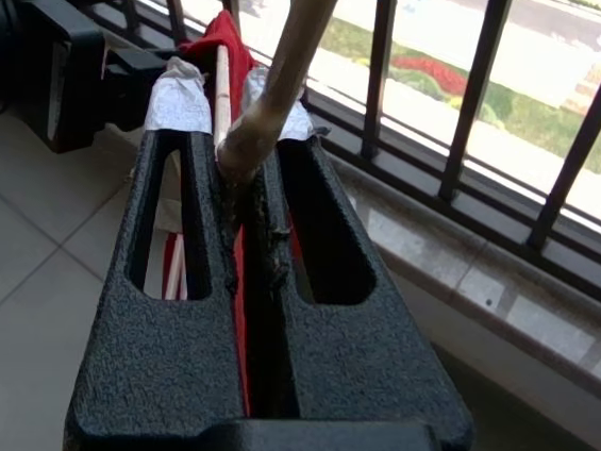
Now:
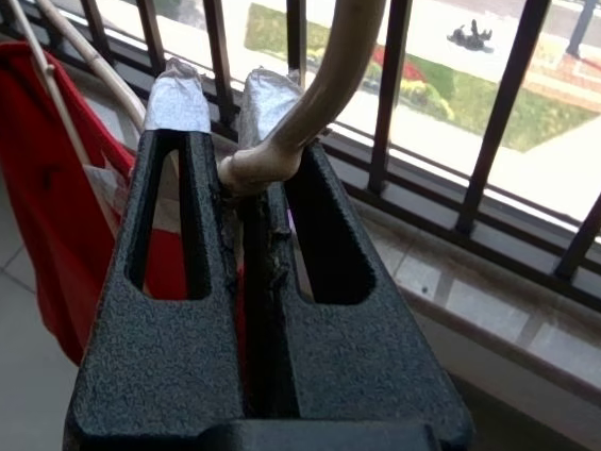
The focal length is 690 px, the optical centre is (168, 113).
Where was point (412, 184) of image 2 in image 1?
[485, 196]
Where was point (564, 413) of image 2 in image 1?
out of view
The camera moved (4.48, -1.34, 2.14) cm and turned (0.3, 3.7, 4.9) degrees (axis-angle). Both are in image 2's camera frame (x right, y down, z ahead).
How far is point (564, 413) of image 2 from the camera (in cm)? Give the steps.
Match in image 1: out of view, so can't triangulate
Estimated depth ≈ 91.3 cm
